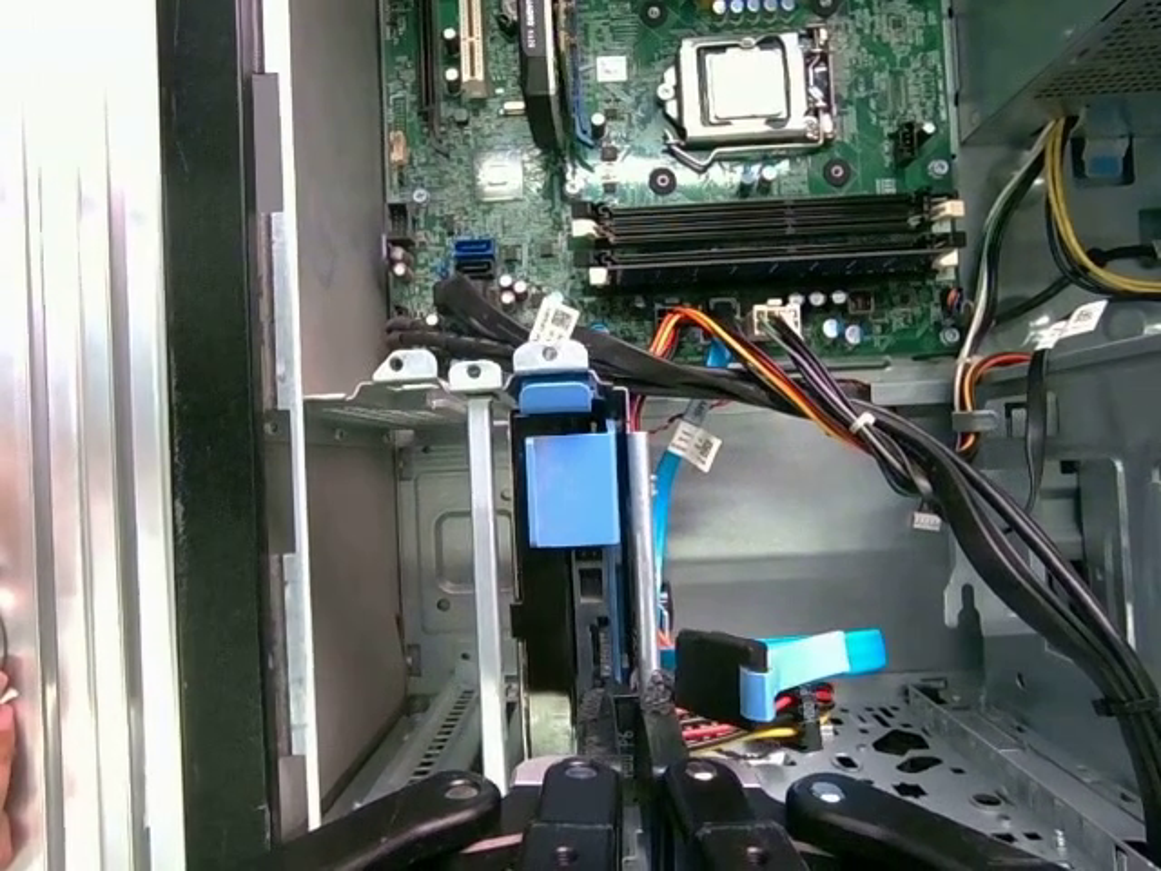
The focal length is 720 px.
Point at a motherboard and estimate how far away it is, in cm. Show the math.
Location: (735, 158)
Opposite edges: (387, 179), (953, 179)
Span in pixels = 953 - 387 = 566 px
Actual span ~ 24.3 cm
Depth = focal length * actual span / span in pixels = 720 * 24.3 / 566 = 30.9 cm
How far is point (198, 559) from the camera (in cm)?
15.1
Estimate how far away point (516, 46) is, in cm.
31.1
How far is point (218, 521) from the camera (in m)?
0.152
